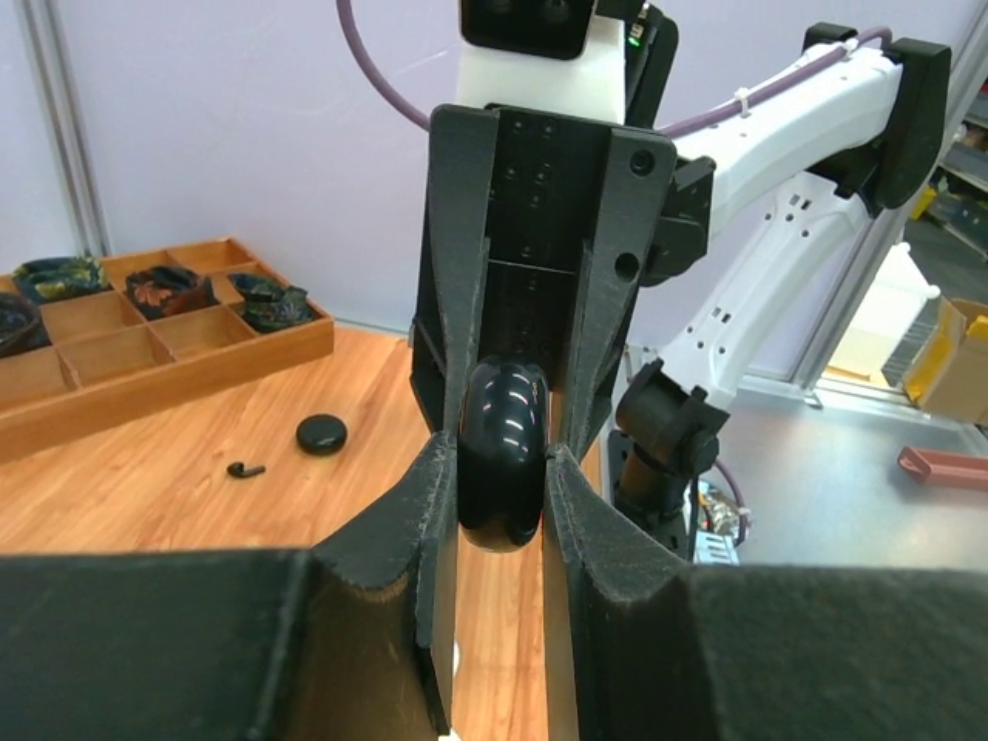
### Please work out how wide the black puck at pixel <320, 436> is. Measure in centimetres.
Approximately 4.7 cm

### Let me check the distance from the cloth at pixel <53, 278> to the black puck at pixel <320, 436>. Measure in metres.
Approximately 0.361 m

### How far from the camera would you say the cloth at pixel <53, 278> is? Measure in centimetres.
Approximately 65.1 cm

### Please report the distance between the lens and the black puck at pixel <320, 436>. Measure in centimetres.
Approximately 58.5 cm

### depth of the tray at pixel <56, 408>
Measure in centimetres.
Approximately 52.5 cm

